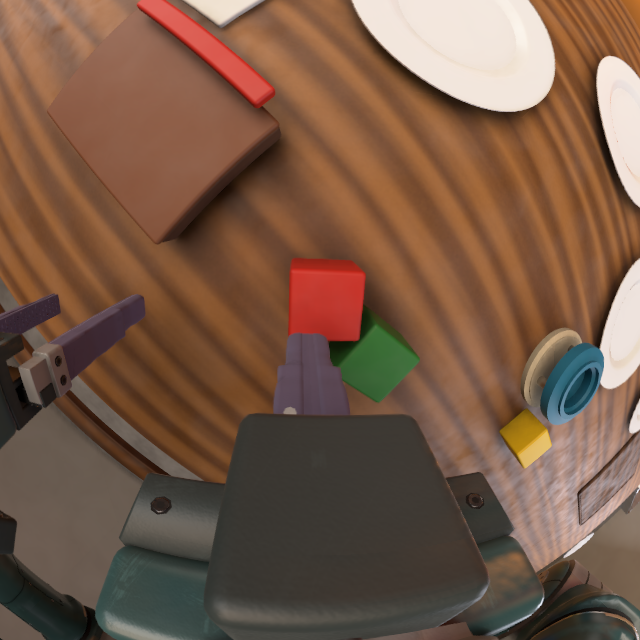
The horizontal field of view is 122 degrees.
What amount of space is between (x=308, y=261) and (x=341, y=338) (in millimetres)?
61

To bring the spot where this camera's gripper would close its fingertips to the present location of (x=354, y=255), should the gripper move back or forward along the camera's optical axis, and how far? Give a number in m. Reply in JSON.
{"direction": "forward", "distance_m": 0.068}

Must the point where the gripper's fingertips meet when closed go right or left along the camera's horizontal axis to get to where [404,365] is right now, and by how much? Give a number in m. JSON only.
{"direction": "right", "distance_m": 0.071}

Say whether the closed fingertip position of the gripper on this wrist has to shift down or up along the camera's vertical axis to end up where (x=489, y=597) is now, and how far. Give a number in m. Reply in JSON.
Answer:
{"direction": "down", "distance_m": 0.033}

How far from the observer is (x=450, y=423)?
1.015ft

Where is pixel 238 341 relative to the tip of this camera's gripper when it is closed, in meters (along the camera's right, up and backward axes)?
(-0.064, -0.004, -0.088)

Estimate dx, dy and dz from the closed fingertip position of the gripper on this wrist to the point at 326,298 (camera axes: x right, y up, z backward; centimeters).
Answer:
(1.2, 2.9, -2.7)

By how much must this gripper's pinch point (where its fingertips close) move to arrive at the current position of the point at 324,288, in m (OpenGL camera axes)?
(0.010, 0.035, -0.025)

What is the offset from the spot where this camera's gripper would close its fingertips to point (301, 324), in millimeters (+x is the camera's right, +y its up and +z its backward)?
(-5, 12, -33)

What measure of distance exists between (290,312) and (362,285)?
0.05 metres

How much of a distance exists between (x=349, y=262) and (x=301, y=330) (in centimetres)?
6.5

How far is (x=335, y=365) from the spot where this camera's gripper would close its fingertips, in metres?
0.06

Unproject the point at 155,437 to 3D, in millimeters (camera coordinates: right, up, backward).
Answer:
(-189, -135, -290)

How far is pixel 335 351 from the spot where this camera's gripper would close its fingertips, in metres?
0.07

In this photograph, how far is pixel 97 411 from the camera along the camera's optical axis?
137.7 cm

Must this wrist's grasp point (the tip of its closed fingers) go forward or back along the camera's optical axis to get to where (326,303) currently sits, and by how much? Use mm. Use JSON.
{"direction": "forward", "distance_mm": 29}

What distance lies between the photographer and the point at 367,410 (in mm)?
291

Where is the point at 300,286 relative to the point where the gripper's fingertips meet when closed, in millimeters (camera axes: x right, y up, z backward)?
(-5, 37, -23)

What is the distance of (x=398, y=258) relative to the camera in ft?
0.79

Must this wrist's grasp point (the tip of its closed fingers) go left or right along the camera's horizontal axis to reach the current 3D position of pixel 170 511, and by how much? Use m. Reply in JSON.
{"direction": "left", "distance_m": 0.022}
